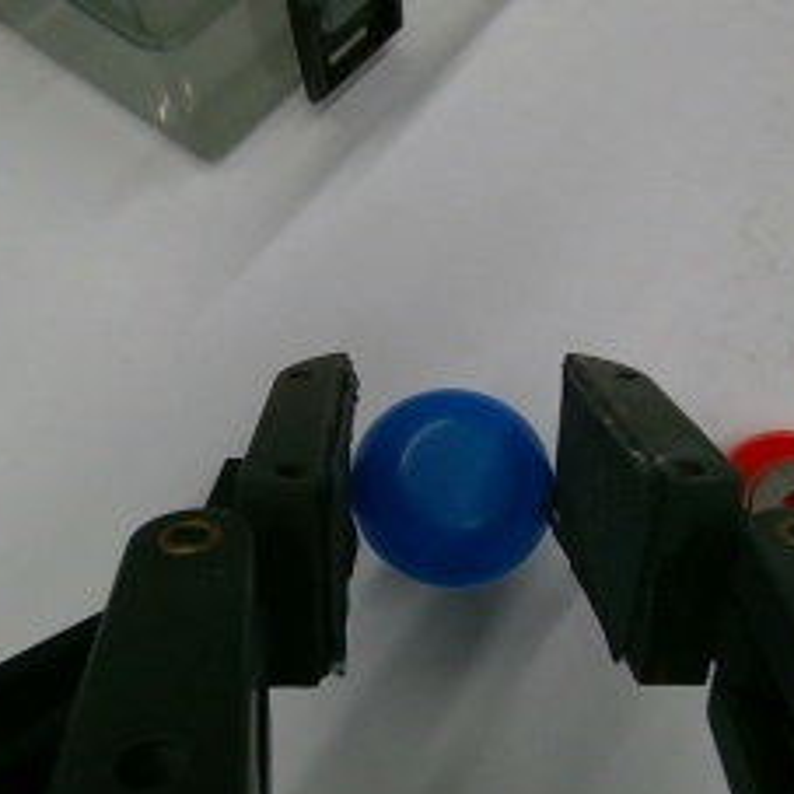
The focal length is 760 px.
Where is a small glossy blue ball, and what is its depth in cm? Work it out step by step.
Pixel: (449, 484)
Edge pixels: (452, 390), (452, 585)
Span in pixels = 585 - 390 = 195 px
True span ~ 2.5 cm
Distance = focal length * true span / span in pixels = 760 * 2.5 / 195 = 9.7 cm
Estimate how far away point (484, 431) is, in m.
0.10
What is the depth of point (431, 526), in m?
0.10
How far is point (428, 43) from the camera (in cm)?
16.7
